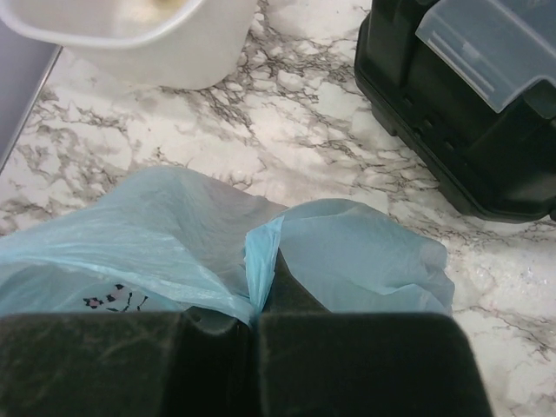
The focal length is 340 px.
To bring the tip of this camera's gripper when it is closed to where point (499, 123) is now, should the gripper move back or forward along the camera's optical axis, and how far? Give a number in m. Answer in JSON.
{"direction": "forward", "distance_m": 0.046}

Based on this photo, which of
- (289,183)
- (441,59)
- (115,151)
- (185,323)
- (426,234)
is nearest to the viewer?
(185,323)

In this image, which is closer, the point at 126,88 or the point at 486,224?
the point at 486,224

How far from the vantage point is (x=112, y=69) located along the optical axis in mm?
445

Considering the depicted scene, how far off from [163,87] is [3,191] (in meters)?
0.30

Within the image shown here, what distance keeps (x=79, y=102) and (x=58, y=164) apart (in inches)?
3.91

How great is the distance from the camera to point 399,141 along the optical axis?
39.2cm

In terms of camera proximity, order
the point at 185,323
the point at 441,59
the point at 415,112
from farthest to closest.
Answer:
the point at 415,112 > the point at 441,59 > the point at 185,323

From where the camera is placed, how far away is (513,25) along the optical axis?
18.2 centimetres

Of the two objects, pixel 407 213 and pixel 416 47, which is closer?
pixel 416 47

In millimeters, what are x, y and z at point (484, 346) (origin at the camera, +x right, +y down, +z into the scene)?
(206, 137, 340)

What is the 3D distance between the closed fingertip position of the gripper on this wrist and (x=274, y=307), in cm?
6.6

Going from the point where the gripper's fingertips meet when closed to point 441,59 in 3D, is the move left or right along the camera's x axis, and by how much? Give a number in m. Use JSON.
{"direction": "right", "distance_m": 0.103}

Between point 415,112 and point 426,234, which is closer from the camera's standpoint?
point 415,112

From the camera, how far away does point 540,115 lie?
0.17 meters

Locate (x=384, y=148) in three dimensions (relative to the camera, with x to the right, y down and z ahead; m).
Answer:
(0.121, -0.071, 0.395)

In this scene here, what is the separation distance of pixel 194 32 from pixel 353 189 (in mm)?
237

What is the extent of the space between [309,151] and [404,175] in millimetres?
113

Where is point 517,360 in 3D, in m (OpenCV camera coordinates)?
(0.233, 0.148, 0.332)

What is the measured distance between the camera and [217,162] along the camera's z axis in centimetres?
44.3

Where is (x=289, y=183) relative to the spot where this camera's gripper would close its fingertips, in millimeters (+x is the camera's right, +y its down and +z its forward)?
(17, -52, 266)

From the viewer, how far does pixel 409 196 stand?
1.246 feet

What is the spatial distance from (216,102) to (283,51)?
111mm

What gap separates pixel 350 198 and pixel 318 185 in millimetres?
41

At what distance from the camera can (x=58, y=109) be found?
0.52 metres

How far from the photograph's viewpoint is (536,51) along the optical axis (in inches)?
6.96

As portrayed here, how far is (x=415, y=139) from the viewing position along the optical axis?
0.922ft
